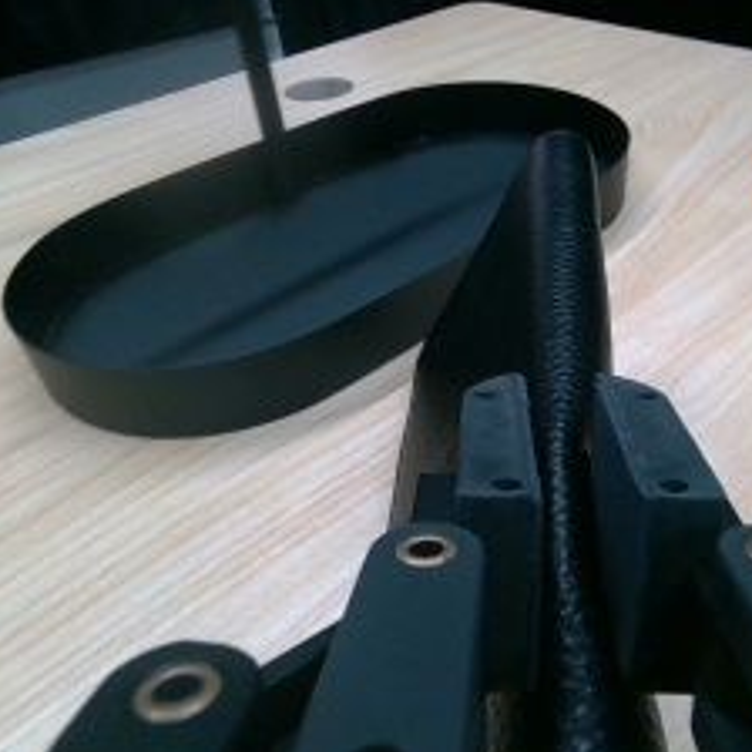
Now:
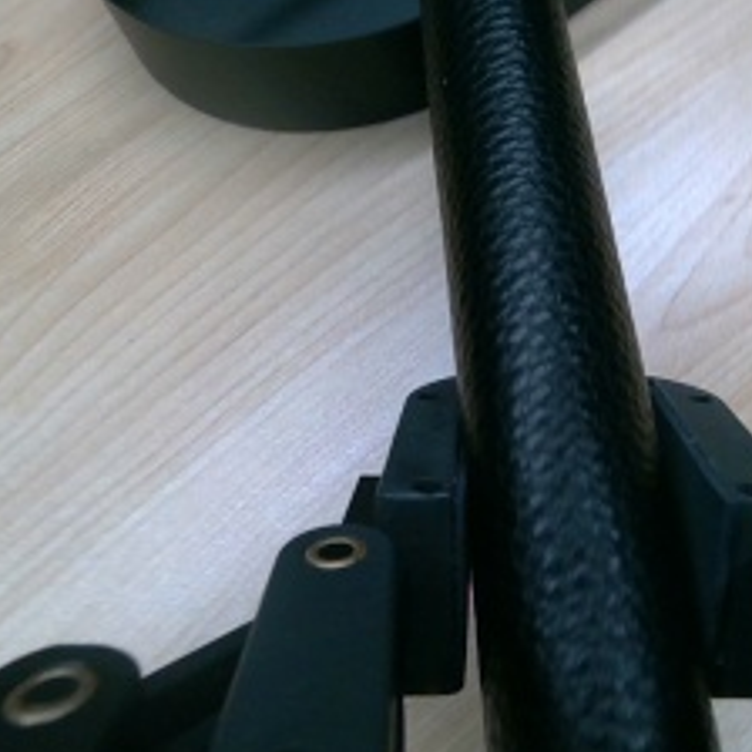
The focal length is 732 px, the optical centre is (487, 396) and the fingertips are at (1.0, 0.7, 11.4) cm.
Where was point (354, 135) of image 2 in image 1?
[219, 440]
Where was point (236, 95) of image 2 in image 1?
[127, 409]
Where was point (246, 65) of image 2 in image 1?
[144, 383]
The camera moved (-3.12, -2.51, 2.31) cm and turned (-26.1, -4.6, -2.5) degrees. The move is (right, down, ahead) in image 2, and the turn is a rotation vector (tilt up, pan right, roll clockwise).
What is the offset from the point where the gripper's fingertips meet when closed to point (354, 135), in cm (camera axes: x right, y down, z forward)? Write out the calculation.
In image 1: (219, 440)
Lens distortion: small
Without the rotation = (219, 440) rotated by (26.1, 4.6, 2.5) degrees = (271, 82)
Disparity in x = 271 - 354 = -83 px
Pixels from centre = 271 - 487 = -216 px
Depth = (focal length * move right - pixels from centre * move ahead) / disparity = (732 * (-3.12) - (-216) * 2.31) / (-83) = (-2283.84 - (-498.96)) / (-83) = -1784.88 / (-83) = 21.5 cm
Right of the camera = (x - centre x) * depth / focal length = (354 - 487) * 21.5 / 732 = -3.9 cm
Down from the camera = (y - centre y) * depth / focal length = (135 - 396) * 21.5 / 732 = -7.7 cm
Offset = (right, down, depth) - fingertips = (-3.9, -7.7, 21.5) - (1.0, 0.7, 11.4) = (-4.9, -8.4, 10.1) cm
Would the fingertips close on that exact spot? no
